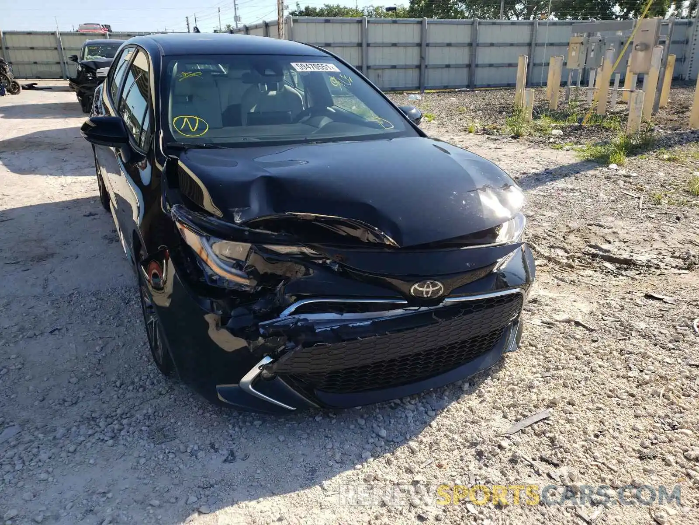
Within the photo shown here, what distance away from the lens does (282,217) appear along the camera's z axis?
6.95 ft

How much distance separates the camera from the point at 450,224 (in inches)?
87.9

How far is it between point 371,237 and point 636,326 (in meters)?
2.03

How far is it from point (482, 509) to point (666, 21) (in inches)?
831

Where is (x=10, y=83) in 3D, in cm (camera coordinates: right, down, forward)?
(-1061, -560, 1716)

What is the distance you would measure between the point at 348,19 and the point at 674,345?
16.0 m

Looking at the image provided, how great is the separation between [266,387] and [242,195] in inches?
30.1

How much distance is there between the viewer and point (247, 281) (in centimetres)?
210

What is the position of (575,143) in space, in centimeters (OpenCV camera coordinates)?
(357, -188, 866)

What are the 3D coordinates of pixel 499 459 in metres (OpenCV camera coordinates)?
(0.62, 0.81, 2.26)

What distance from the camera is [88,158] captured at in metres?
7.93

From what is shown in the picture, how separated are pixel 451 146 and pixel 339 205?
1.26 meters

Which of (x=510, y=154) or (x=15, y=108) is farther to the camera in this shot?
(x=15, y=108)

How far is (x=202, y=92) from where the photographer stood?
3.08 m

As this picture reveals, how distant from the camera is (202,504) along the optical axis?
2.04 metres

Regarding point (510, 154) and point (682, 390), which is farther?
point (510, 154)

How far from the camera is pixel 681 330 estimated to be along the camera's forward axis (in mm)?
3189

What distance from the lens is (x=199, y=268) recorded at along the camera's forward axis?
216 cm

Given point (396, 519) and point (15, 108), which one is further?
point (15, 108)

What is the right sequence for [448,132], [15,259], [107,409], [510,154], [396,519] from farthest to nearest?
[448,132], [510,154], [15,259], [107,409], [396,519]

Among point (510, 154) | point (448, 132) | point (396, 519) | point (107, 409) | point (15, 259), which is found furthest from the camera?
point (448, 132)

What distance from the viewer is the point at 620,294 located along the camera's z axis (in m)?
3.67

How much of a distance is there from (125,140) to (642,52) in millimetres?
10351
